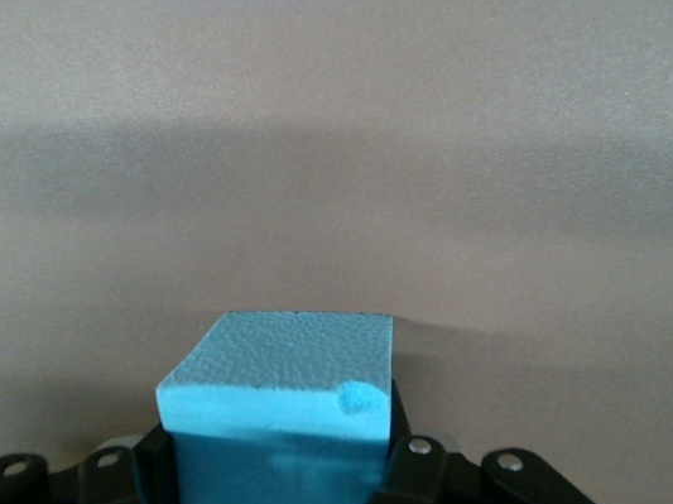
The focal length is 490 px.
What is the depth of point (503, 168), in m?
0.154
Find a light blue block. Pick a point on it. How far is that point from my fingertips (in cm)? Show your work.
Where the fingertips would meet: at (292, 399), depth ≈ 16.4 cm
Light blue block: at (275, 412), depth ≈ 11.6 cm
Forward = object depth - fingertip depth = 11.6 - 16.4 = -4.8 cm
Right of the fingertips ≈ -0.1 cm
Down from the fingertips ≈ -1.4 cm
Straight-line distance = √(forward² + right² + down²) = √((-4.8)² + (-0.1)² + (-1.4)²) = 5.0 cm
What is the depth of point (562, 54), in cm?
14.6
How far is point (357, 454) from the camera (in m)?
0.116
